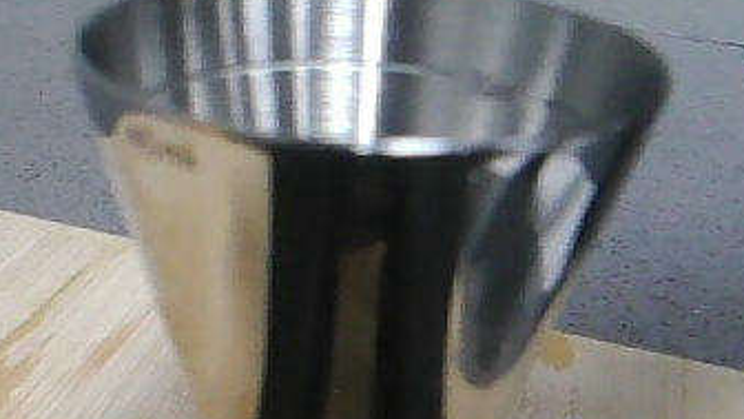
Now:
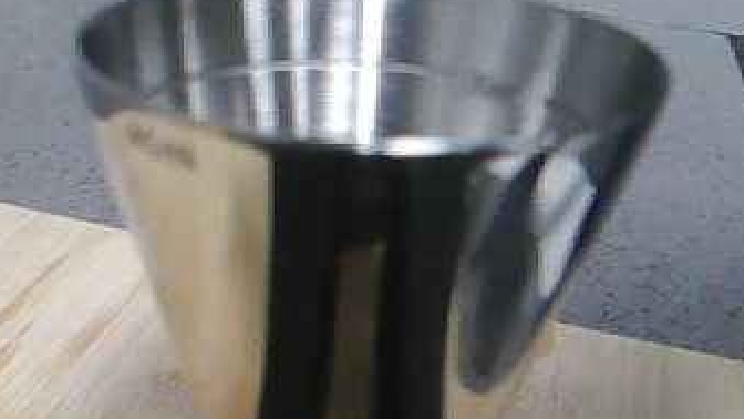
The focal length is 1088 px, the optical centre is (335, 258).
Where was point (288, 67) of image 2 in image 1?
moved
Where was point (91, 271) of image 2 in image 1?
[112, 283]
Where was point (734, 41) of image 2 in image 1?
out of view
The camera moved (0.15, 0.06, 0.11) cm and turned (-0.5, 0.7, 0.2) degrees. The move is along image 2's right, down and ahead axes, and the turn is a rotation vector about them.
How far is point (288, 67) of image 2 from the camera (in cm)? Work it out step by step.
Same point in image 1: it moved, so can't triangulate
Depth ≈ 11.0 cm
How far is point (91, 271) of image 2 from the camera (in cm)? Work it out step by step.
Same point in image 1: (112, 283)
Lens distortion: small
Corrected for the turn = (112, 283) rotated by (0.5, -0.7, -0.2) degrees = (98, 274)
Disparity in x = 98 - 91 = 7 px, too small to triangulate
Depth ≈ 29.8 cm
